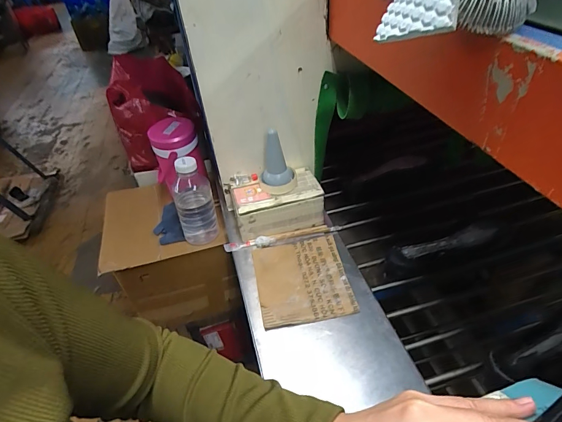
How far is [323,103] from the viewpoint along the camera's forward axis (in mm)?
769

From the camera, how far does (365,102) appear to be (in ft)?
2.468

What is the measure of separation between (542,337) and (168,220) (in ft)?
2.841

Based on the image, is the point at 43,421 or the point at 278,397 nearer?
the point at 43,421

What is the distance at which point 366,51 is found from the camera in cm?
75.9

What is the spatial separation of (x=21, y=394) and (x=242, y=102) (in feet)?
2.178

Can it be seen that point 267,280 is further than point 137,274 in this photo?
No

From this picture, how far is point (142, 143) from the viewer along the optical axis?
3.512ft

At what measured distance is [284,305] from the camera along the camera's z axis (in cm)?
65.0

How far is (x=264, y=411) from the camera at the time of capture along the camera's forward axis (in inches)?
10.97

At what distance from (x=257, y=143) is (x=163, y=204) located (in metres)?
0.378

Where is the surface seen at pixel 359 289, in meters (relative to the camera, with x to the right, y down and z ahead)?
(0.152, 0.152, 0.685)

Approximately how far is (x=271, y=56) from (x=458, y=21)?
0.436 m

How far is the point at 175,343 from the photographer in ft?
1.119

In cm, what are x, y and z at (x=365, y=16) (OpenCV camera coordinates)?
(14.5, -33.3, 60.0)

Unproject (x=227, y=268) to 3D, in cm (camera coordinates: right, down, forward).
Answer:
(-14.9, 16.1, 98.7)

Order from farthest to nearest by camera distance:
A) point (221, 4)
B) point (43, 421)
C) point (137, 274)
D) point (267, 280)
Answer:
point (137, 274)
point (267, 280)
point (221, 4)
point (43, 421)

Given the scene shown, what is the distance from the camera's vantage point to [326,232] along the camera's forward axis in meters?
0.802

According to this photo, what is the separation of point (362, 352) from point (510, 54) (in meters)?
0.471

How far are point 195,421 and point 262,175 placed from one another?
56.0 cm

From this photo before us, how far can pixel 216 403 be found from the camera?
0.295 meters

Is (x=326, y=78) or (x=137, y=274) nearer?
(x=326, y=78)

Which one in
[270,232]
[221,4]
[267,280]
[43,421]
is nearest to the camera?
[43,421]
